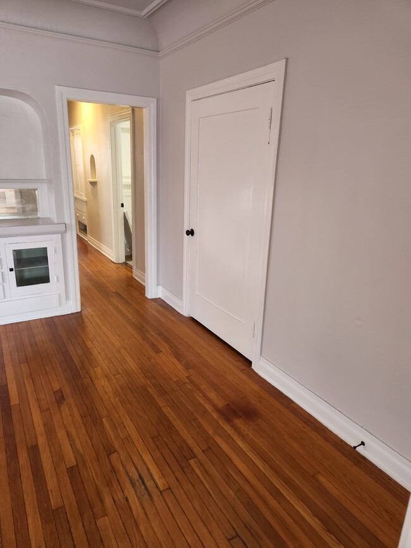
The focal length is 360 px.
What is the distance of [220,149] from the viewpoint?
9.30 feet

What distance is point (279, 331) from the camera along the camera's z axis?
250 cm

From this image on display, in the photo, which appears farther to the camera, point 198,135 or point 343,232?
point 198,135

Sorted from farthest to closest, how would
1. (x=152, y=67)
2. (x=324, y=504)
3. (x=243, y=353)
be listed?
(x=152, y=67) > (x=243, y=353) > (x=324, y=504)

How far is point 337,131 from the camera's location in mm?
1907

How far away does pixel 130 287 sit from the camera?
450 cm

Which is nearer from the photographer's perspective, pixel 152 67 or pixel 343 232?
pixel 343 232

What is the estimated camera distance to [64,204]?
3357mm

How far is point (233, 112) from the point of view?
265 cm

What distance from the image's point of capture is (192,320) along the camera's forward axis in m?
3.61

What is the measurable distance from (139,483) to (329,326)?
1.32 m

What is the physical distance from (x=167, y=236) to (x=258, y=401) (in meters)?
2.08

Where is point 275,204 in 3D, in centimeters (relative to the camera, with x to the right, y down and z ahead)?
(46, -46, 237)

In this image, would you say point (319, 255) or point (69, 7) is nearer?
point (319, 255)

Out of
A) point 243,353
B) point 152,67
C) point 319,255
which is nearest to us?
point 319,255

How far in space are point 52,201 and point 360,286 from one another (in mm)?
2813

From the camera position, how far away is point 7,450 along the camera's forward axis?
6.33 feet

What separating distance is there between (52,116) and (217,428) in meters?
2.87

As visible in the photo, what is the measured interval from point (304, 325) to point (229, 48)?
2042 mm

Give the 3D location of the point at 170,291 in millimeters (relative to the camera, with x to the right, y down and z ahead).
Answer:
(-389, 189, 3988)

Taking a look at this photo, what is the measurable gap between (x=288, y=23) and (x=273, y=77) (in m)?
0.29

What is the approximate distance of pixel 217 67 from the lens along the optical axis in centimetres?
276

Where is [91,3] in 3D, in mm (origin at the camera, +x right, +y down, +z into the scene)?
(-934, -2214, 2947)
